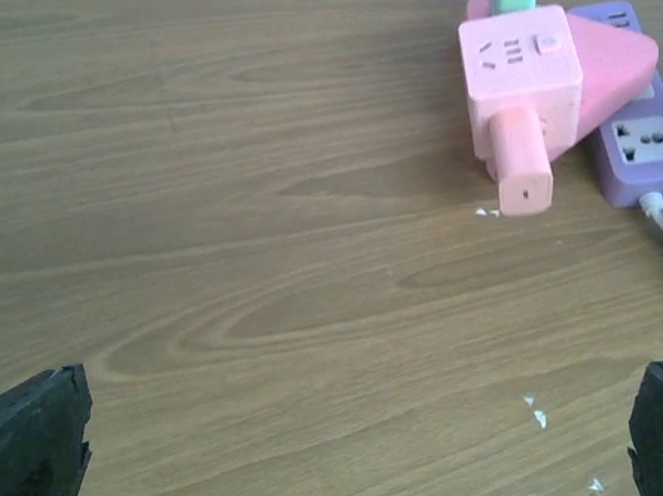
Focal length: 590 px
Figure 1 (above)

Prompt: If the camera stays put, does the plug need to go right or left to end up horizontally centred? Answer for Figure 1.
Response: left

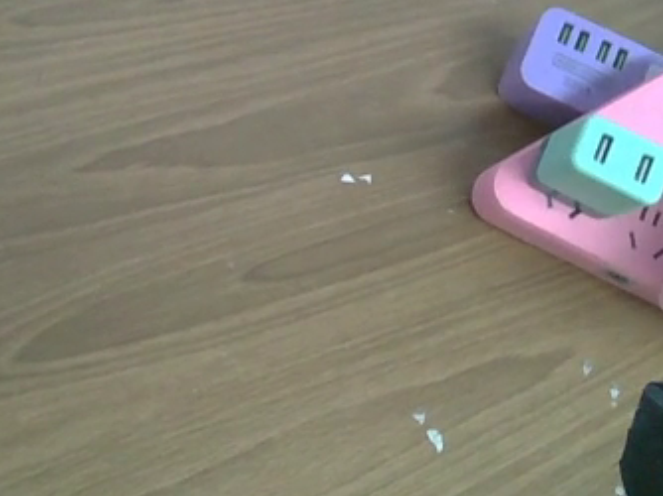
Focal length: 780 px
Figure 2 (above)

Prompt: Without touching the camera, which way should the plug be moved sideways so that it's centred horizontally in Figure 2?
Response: left

